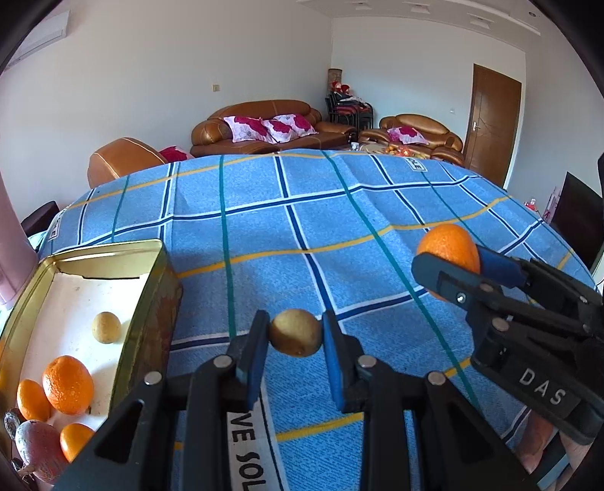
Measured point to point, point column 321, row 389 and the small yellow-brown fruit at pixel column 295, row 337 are 57 mm apart.
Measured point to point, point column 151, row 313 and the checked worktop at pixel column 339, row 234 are 198 mm apart.
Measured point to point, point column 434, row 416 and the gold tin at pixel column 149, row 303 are 162 mm apart.
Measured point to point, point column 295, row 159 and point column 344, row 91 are 3972 mm apart.
